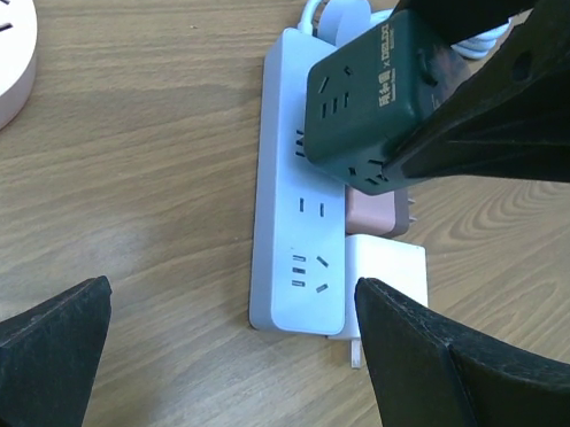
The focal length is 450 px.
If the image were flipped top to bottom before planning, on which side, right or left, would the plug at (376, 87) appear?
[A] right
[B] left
A
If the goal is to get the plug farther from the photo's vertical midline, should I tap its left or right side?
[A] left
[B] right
A
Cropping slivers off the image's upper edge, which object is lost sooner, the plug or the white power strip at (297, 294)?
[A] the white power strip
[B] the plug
B
